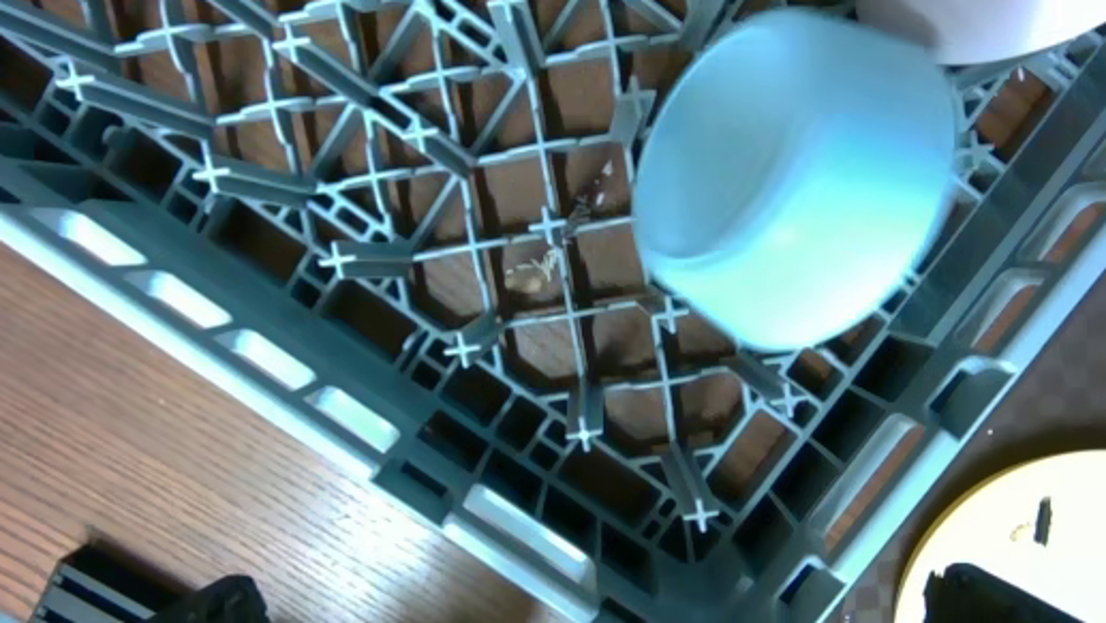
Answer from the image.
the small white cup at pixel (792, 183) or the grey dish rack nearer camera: the small white cup
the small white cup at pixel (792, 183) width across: 10.9 cm
